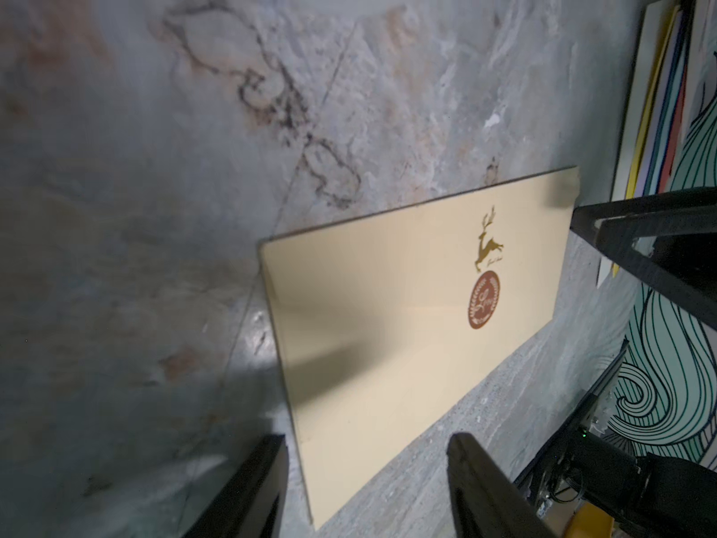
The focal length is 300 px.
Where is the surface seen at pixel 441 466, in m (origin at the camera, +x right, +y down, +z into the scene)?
(0.051, 0.113, 0.181)

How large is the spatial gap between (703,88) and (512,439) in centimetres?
57.7

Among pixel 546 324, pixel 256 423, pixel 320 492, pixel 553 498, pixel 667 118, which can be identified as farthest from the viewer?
pixel 553 498

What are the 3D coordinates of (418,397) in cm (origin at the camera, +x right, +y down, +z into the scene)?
(3.0, 5.9, 14.6)

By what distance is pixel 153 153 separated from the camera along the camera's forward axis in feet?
0.205

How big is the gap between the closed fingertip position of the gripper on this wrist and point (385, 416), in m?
0.041

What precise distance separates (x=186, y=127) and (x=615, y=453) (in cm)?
50.1

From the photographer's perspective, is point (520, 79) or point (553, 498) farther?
point (553, 498)

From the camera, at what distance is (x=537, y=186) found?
0.559 feet

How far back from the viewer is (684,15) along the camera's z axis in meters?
0.239

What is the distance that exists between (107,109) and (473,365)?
0.182 meters

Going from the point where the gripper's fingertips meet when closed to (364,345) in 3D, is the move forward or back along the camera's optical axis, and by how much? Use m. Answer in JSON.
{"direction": "forward", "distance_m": 0.020}

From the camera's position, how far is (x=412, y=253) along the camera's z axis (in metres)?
0.118

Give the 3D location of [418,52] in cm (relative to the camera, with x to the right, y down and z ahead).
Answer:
(1.9, -6.5, 9.7)

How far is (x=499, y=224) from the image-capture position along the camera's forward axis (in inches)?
6.09

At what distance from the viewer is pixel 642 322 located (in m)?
0.531

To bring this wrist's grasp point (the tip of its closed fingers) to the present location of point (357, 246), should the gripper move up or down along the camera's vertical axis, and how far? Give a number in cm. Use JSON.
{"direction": "up", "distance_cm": 5.9}

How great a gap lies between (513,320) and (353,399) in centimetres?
13.0

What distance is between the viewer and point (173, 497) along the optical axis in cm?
8.2

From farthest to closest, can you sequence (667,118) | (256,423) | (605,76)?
(667,118), (605,76), (256,423)

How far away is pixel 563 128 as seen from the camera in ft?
0.569

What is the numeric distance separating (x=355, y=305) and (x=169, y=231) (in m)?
0.060

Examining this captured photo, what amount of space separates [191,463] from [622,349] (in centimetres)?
70.7

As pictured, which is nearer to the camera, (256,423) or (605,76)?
(256,423)

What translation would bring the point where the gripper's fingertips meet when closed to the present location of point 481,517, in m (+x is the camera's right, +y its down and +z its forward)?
(0.026, 0.001, -0.027)

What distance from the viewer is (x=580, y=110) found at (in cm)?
18.1

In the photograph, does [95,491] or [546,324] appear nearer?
[95,491]
